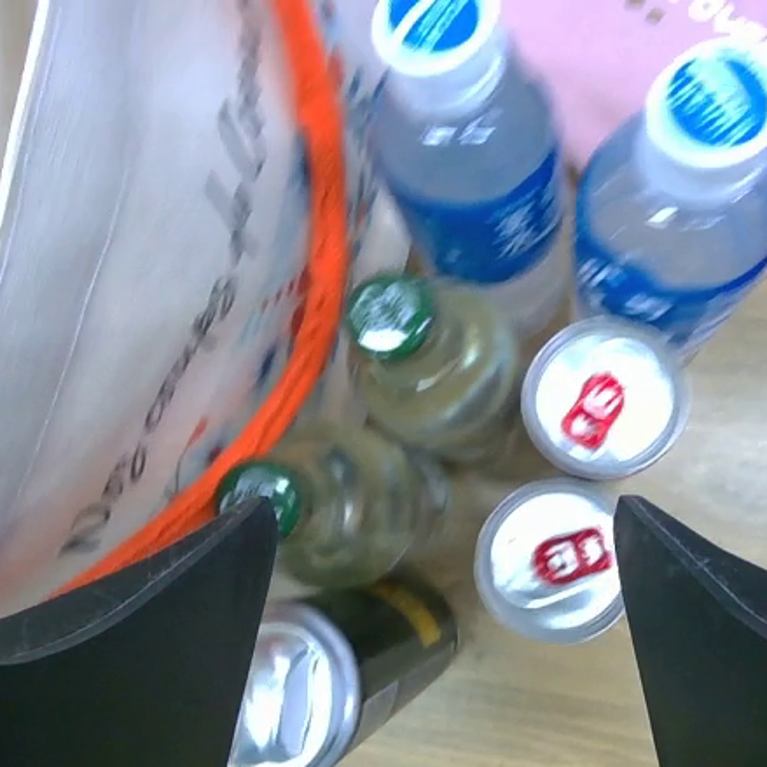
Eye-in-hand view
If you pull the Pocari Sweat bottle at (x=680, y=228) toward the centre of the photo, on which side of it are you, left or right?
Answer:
Left
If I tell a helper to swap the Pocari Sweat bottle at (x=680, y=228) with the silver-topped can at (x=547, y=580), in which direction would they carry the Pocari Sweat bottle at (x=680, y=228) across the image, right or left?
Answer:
Left
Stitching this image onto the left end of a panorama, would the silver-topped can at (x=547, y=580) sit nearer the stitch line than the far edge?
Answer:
Yes
